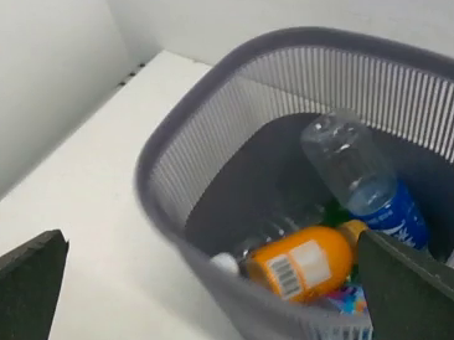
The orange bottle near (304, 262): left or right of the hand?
Right

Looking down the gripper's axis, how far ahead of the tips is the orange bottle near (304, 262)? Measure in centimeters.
14.6 centimeters

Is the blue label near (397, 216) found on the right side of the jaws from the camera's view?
Yes

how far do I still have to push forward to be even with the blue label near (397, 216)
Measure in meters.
0.204 meters

